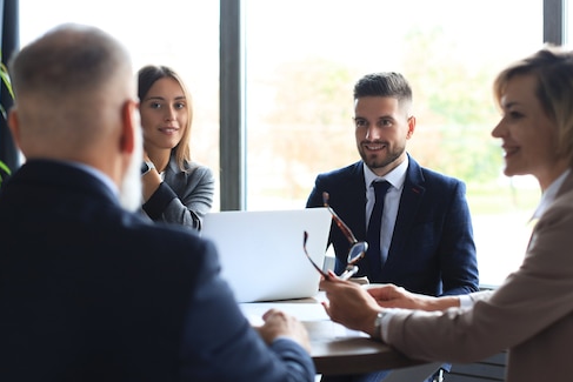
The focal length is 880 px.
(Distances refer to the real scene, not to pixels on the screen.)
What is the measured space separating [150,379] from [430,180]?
1.93m

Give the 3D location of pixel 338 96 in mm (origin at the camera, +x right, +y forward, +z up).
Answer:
(229, 3914, 417)

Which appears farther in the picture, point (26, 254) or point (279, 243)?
point (279, 243)

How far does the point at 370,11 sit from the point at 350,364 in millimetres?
2376

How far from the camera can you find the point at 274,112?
4103mm

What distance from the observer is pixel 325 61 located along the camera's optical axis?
395 cm

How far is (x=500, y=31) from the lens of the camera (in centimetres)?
352

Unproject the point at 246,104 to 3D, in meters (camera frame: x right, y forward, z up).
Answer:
(-0.19, 4.19, 0.41)

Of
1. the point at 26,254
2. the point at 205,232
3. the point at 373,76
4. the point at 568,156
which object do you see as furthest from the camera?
the point at 373,76

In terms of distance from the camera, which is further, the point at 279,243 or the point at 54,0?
the point at 54,0

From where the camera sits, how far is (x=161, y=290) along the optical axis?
1143 mm

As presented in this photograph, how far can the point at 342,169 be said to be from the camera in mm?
3125

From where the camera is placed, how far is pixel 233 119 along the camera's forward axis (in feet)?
13.7

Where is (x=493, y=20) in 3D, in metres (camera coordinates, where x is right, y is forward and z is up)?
(0.83, 3.53, 0.68)

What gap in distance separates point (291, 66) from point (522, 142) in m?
2.22

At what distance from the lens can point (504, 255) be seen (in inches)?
143

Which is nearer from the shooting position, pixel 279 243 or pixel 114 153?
pixel 114 153

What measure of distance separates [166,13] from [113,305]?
10.9 feet

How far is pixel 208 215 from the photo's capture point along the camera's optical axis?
2234 mm

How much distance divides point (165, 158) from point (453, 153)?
1.23m

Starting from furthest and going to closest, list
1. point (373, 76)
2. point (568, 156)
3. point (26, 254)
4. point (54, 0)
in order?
point (54, 0) > point (373, 76) > point (568, 156) > point (26, 254)

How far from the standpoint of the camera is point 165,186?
2.88 meters

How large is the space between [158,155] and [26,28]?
199cm
